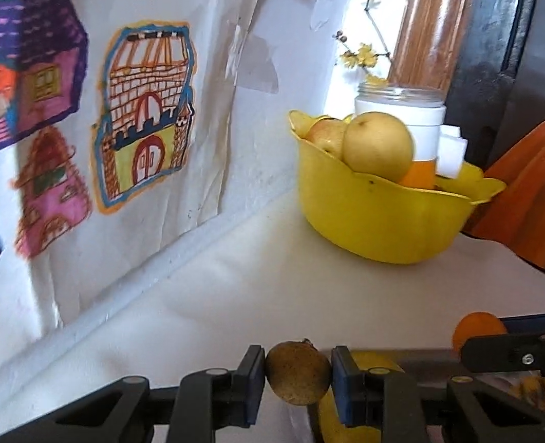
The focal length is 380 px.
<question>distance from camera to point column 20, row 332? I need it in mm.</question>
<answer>154</answer>
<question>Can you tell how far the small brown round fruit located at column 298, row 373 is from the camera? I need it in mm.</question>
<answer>134</answer>
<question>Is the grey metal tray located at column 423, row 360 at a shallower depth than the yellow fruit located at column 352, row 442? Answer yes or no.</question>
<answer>No.</answer>
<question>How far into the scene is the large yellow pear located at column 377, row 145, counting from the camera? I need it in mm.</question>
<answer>261</answer>
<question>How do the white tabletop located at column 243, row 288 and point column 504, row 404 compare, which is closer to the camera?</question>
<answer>point column 504, row 404</answer>
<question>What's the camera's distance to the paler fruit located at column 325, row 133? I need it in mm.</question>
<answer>340</answer>
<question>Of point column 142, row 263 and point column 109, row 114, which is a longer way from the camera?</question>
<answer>point column 142, row 263</answer>
